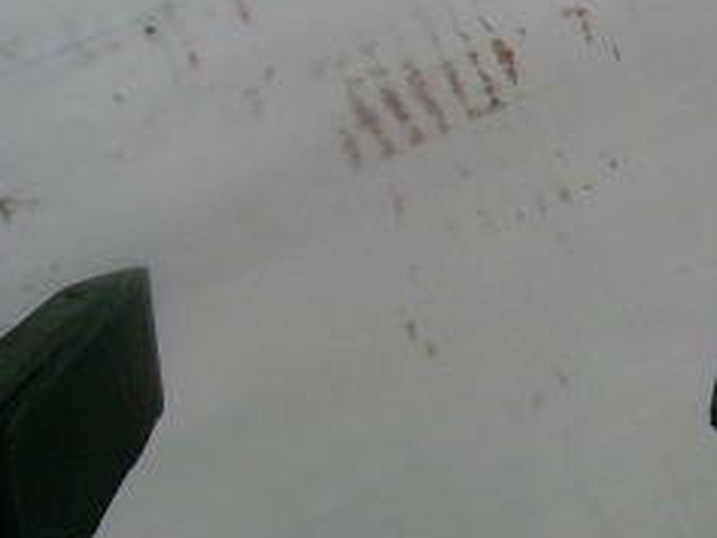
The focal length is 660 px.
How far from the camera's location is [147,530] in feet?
0.758

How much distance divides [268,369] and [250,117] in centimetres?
8.8

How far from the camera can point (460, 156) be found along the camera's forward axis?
23.9 cm

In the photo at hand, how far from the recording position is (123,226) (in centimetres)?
22.5

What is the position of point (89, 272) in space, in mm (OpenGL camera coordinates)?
(-91, -1, -224)

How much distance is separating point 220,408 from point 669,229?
0.182 meters

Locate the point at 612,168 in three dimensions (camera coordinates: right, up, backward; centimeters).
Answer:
(9.6, 3.8, -24.8)

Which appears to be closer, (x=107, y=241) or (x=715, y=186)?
(x=107, y=241)

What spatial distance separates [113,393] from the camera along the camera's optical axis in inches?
3.32

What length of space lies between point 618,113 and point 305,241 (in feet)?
0.420

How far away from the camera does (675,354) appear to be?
0.839ft

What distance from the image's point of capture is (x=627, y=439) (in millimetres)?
255

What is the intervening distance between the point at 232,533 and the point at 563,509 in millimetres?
124

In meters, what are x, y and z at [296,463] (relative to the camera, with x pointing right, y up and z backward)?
(-0.022, -0.069, -0.237)

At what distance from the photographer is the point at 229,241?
23.0 cm

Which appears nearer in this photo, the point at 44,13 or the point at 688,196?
the point at 44,13

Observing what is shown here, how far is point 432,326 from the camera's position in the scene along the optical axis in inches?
9.48

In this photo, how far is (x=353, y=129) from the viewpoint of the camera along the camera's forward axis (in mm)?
233

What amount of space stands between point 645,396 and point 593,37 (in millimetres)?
139
